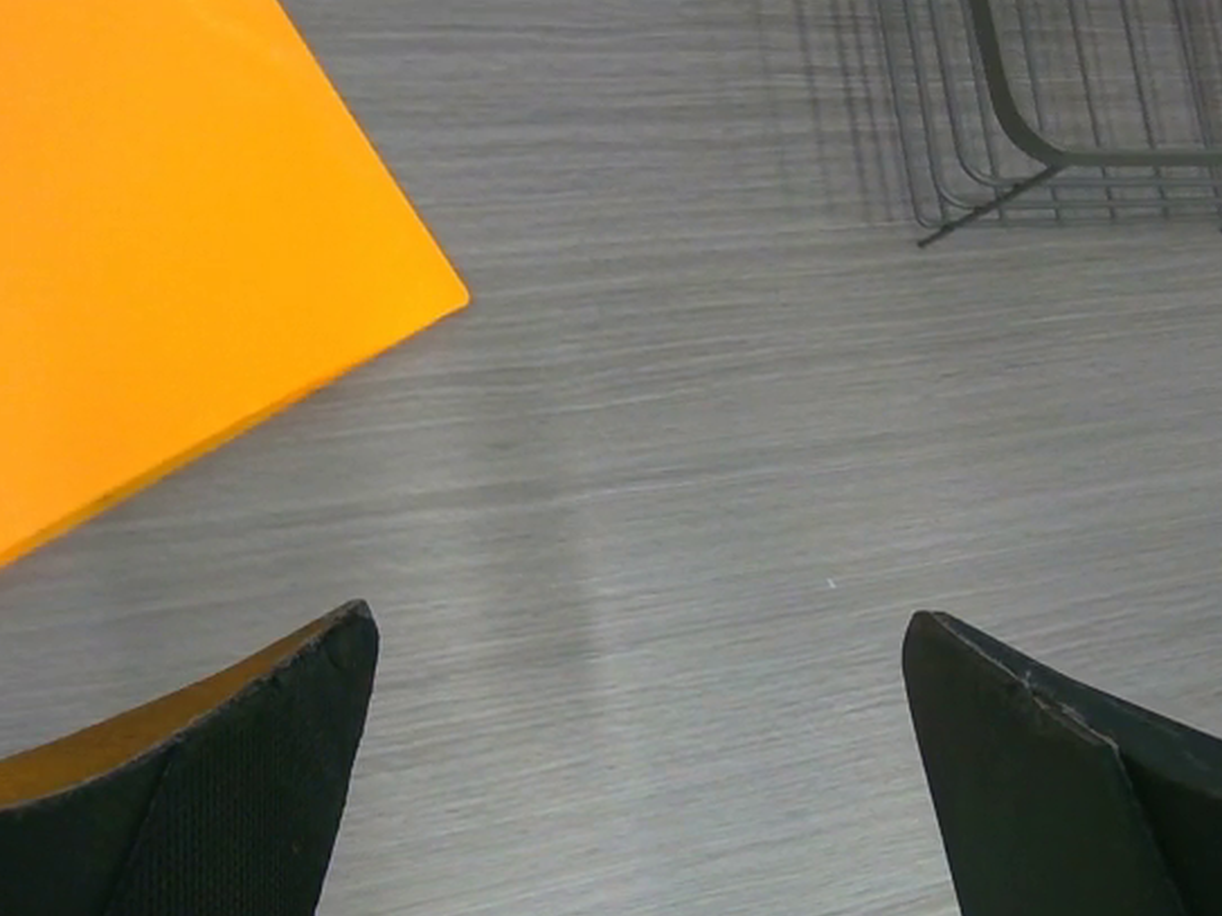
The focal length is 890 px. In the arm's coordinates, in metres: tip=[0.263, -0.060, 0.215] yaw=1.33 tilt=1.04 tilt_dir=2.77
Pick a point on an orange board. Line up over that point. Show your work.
Orange board: at (129, 241)
Where the gripper would land: (540, 637)
Gap right in the image ≈ -0.154 m
Gap up in the image ≈ 0.143 m
Image right, in the arm's axes = (cos(yaw), sin(yaw)) = (cos(1.33), sin(1.33)) = (0.238, 0.971)
Image up, in the arm's axes = (-sin(yaw), cos(yaw)) = (-0.971, 0.238)
Move = gap right × image right + gap up × image up = -0.154 × (0.238, 0.971) + 0.143 × (-0.971, 0.238) = (-0.176, -0.116) m
Goal = tip + move = (0.263, -0.060) + (-0.176, -0.116) = (0.087, -0.176) m
Length of the move = √((-0.176)² + (-0.116)²) = 0.211 m
Lined up before moving (within 0.02 m)? 0.211 ≥ 0.02, so no
